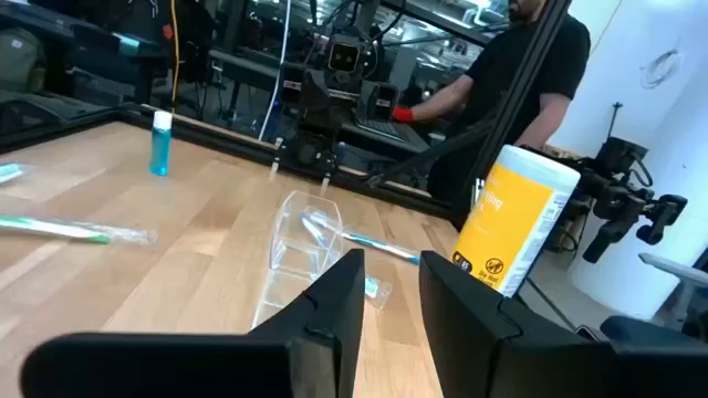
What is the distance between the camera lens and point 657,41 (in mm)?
2929

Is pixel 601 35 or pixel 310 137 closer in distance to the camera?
pixel 310 137

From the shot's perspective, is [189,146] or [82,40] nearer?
[189,146]

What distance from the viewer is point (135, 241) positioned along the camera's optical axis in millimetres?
374

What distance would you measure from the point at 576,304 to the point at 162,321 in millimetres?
3462

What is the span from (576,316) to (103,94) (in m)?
4.282

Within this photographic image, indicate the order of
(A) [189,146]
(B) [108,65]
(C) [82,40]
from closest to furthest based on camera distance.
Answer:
(A) [189,146] < (C) [82,40] < (B) [108,65]

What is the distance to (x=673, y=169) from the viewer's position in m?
2.853

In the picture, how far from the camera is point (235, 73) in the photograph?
1.086 m

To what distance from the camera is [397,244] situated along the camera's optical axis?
59.9cm

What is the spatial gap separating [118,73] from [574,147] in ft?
12.170

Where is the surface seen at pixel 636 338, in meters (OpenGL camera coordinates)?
(1.011, -0.494, -1.282)

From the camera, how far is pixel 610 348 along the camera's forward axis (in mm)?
36

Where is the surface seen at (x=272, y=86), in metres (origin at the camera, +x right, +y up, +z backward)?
(-0.258, 0.354, -1.091)

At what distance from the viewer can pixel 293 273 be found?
16.45 inches

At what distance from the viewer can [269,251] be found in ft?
1.458

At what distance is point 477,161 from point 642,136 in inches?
132.83
